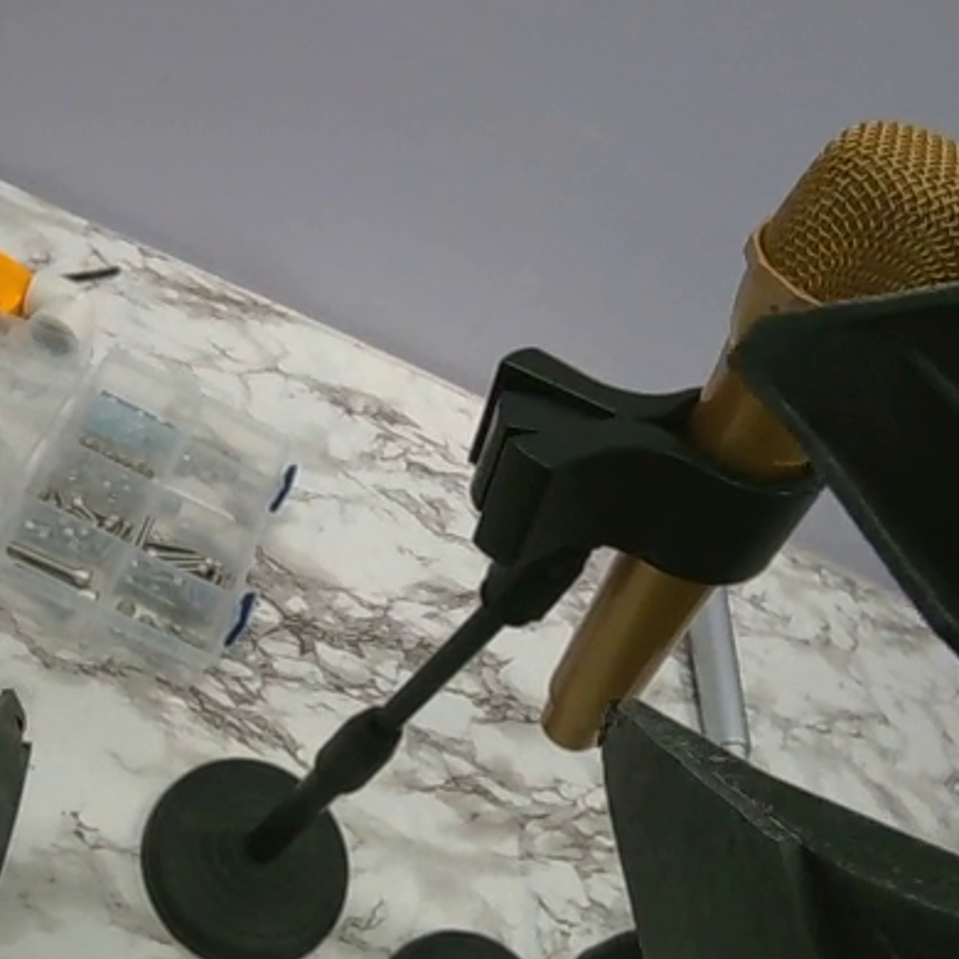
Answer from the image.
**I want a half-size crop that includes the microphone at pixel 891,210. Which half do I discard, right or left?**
Left

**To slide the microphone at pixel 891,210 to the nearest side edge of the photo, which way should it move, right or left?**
Right

